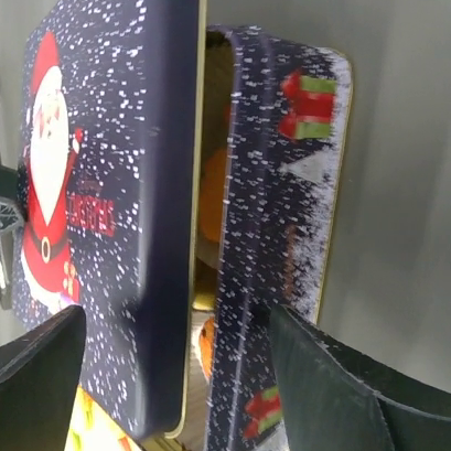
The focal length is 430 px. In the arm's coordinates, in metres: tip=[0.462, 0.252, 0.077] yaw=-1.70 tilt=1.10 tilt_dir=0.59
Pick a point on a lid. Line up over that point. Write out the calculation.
Lid: at (110, 153)
Going straight down, the gripper lands at: (176, 314)
Offset right in the picture ~ -0.023 m
Offset up in the picture ~ 0.055 m
Picture right, in the arm's axes = (cos(yaw), sin(yaw)) = (cos(-1.70), sin(-1.70)) = (-0.129, -0.992)
Picture up, in the arm's axes = (-sin(yaw), cos(yaw)) = (0.992, -0.129)
Move = offset right * picture right + offset up * picture up = -0.023 * (-0.129, -0.992) + 0.055 * (0.992, -0.129) = (0.058, 0.016) m
Goal = tip + move = (0.462, 0.252) + (0.058, 0.016) = (0.520, 0.268) m
Distance to move = sqrt(0.058**2 + 0.016**2) = 0.060 m
Lined up to begin with (within 0.02 m)? 0.060 >= 0.02, so no
